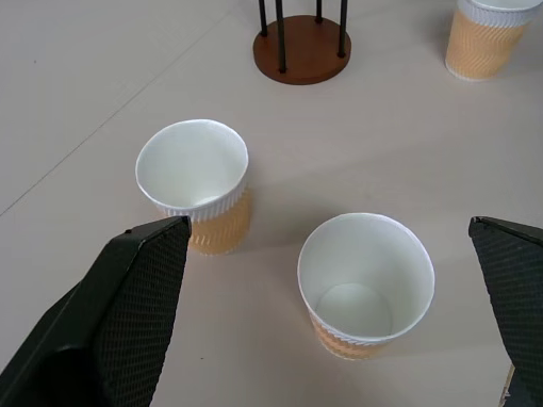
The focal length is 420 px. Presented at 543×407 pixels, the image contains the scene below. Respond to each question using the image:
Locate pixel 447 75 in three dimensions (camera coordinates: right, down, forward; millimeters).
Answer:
(176, -128, 412)

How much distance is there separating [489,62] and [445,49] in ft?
0.199

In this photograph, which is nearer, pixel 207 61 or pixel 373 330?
pixel 373 330

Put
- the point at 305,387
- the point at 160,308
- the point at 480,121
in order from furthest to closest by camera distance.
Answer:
the point at 480,121 > the point at 305,387 > the point at 160,308

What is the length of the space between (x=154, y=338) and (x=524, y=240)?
0.073 metres

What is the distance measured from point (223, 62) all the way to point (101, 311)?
423 mm

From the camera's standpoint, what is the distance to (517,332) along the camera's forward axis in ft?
0.270

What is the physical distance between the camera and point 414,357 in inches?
10.97

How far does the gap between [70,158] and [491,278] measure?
1.271 feet

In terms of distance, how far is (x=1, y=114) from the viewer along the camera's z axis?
43.3 cm

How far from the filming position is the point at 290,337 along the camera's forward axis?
29.2cm

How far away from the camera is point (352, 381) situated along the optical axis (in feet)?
0.898

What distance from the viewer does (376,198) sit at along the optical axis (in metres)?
0.344

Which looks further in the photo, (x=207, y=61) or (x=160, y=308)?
(x=207, y=61)

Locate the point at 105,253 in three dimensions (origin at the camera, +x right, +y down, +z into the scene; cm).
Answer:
(-3.0, 0.9, 7.7)

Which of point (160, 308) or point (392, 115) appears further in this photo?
point (392, 115)

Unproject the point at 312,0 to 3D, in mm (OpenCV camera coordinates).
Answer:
(49, -241, 493)

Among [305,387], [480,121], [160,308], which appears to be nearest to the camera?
[160,308]

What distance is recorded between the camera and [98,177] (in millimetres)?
381

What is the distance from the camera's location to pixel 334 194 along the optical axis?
13.81 inches

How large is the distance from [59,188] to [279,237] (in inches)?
8.05

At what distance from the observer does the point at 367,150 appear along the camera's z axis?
37.2 cm

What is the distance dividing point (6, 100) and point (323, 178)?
13.54 inches
